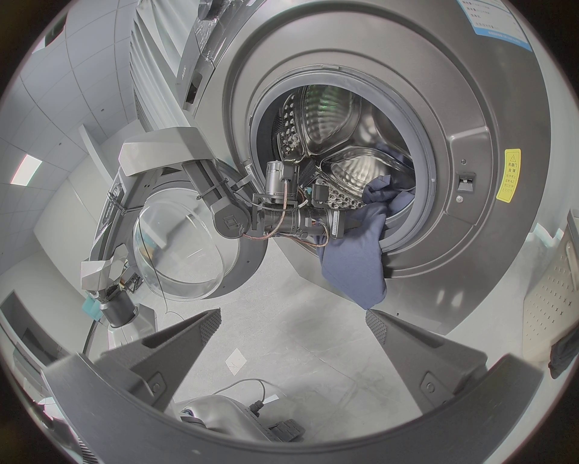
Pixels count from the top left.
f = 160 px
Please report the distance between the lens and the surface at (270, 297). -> About 700 mm from the camera.
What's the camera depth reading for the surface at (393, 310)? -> Estimated at 353 mm.
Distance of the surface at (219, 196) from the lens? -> 207 mm.
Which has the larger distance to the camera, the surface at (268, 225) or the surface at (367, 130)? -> It's the surface at (367, 130).
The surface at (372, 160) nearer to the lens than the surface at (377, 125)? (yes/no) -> no
